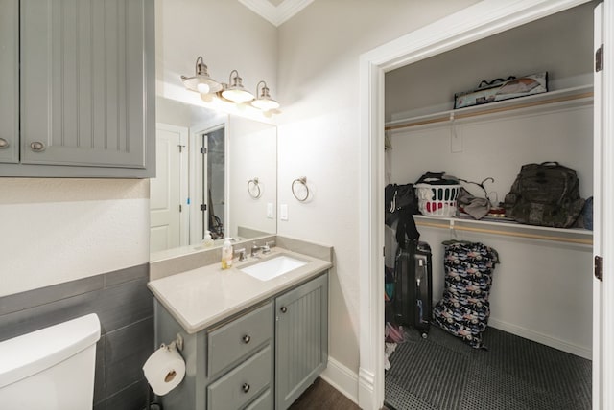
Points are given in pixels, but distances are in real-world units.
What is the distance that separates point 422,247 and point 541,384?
1.15 meters

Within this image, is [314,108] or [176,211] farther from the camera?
[314,108]

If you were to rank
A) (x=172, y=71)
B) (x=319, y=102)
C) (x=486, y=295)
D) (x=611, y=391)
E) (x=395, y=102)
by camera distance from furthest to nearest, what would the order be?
(x=395, y=102) → (x=486, y=295) → (x=319, y=102) → (x=172, y=71) → (x=611, y=391)

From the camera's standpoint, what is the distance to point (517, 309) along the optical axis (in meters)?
2.04

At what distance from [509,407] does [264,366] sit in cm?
155

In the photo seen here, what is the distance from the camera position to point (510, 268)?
2.05 meters

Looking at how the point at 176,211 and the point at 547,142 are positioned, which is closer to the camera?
the point at 176,211

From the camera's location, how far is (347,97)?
4.92ft

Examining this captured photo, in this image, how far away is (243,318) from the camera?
3.51ft

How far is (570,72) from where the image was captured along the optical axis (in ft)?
5.74

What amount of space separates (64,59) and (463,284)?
2.84m

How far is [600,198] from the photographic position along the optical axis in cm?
87

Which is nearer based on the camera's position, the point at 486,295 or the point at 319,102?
the point at 319,102

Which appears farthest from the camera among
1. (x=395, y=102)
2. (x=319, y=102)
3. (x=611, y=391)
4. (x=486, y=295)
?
(x=395, y=102)

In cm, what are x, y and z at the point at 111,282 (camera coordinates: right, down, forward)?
(-99, 39, 117)

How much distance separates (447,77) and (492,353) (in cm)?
250

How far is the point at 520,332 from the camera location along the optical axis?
6.65 feet

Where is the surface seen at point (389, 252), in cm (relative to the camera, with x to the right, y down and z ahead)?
(95, 55, 266)

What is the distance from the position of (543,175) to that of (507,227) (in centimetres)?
49

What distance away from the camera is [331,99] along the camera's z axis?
5.20ft

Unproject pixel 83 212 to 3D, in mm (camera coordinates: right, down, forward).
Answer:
(-1059, 34, 1101)

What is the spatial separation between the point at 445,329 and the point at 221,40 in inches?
118

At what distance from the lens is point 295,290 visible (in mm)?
1337
